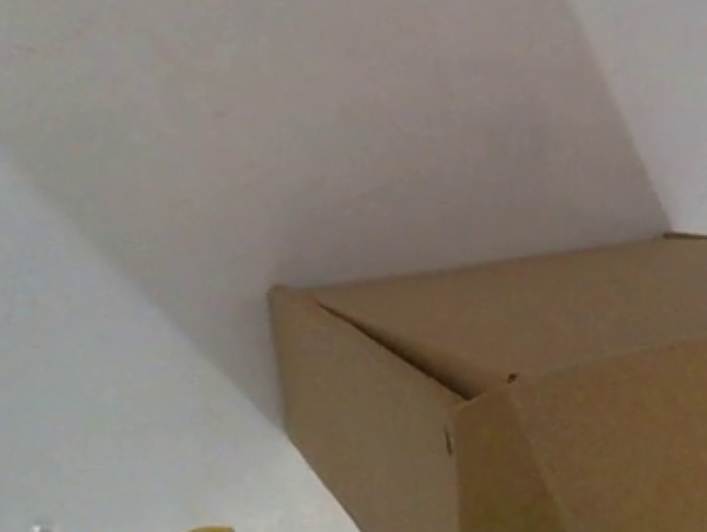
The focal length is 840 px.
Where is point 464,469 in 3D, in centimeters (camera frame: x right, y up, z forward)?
(1.6, -3.0, 12.0)

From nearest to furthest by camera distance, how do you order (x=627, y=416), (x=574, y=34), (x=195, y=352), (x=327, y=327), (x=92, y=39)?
1. (x=627, y=416)
2. (x=327, y=327)
3. (x=92, y=39)
4. (x=195, y=352)
5. (x=574, y=34)

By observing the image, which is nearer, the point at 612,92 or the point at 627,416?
the point at 627,416

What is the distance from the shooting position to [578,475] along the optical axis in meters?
0.12

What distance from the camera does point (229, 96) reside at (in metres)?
0.25

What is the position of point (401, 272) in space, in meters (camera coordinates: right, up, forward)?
(0.016, -0.002, 0.274)

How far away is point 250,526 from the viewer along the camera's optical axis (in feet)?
0.89

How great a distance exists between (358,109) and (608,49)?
96 millimetres

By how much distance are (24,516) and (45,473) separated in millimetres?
13

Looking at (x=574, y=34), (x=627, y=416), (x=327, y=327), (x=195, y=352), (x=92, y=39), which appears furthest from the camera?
(x=574, y=34)

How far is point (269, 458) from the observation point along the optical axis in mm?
270

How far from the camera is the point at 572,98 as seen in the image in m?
0.28

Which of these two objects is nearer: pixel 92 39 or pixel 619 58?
pixel 92 39

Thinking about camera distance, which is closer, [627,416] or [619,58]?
[627,416]

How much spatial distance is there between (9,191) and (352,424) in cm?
11.8

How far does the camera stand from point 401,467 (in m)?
0.15

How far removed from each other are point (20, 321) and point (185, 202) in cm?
5.5

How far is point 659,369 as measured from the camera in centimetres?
12.5

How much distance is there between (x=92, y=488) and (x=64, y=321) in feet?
0.17

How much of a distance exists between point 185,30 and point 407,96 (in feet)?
0.23

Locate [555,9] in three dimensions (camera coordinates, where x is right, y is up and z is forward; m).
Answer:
(0.069, 0.088, 0.278)

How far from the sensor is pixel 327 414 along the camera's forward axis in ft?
0.69

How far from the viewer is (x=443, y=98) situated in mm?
270
